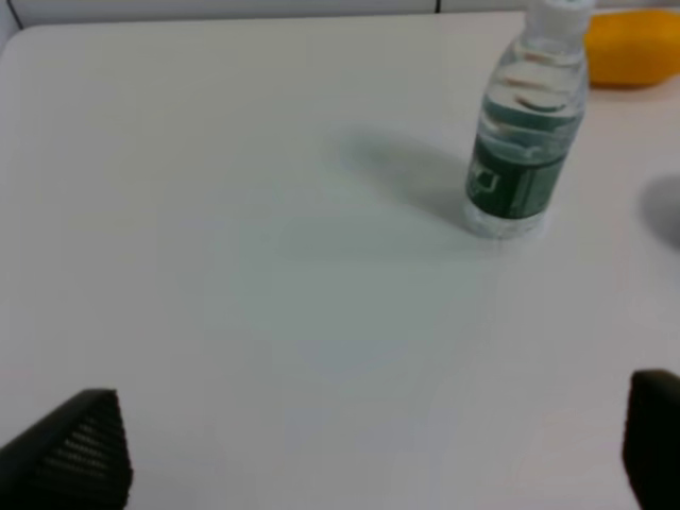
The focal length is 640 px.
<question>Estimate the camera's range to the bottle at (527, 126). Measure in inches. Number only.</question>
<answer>14.2</answer>
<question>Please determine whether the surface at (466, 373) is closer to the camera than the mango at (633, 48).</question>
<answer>Yes.</answer>
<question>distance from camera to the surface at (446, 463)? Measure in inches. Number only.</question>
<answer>13.4</answer>
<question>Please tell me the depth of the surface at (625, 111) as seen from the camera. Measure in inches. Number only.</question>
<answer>20.8</answer>
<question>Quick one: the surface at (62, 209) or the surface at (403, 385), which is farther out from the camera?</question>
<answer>surface at (62, 209)</answer>
